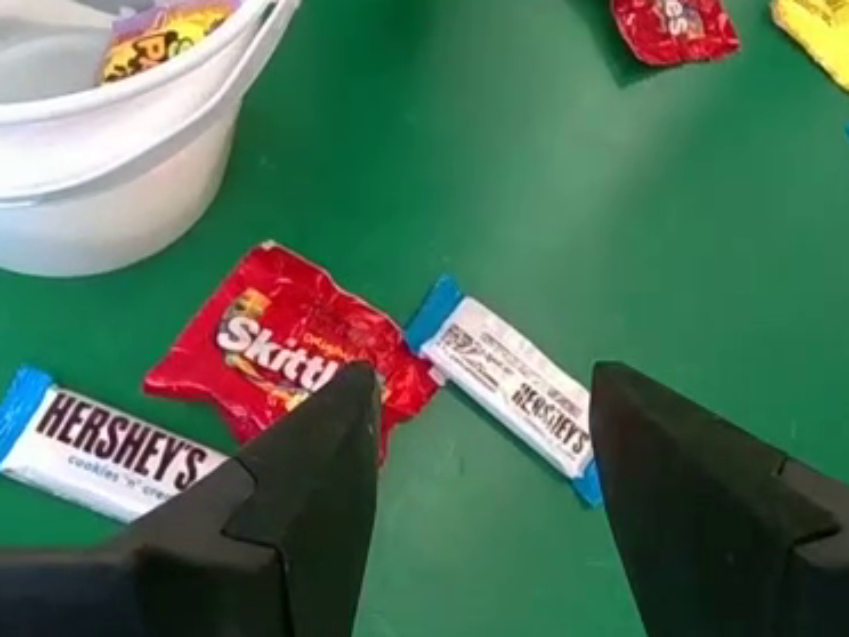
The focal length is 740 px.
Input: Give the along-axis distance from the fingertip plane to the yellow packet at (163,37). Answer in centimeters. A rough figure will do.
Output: Around 18 cm.
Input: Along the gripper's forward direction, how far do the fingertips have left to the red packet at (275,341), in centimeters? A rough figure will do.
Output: Around 13 cm.
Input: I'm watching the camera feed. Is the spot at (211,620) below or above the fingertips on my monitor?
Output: Below.
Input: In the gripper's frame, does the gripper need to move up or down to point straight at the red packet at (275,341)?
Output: Down.
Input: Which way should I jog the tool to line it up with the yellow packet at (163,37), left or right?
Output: Left.
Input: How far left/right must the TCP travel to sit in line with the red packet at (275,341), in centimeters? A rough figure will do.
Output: Left by 6 cm.
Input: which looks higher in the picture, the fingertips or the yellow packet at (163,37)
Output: The yellow packet at (163,37).
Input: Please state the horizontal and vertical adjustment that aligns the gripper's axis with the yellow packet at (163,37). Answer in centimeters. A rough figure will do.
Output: Left by 10 cm, up by 4 cm.
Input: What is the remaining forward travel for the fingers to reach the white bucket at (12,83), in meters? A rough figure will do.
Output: Around 0.19 m.
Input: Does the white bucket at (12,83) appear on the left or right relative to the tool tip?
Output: Left.
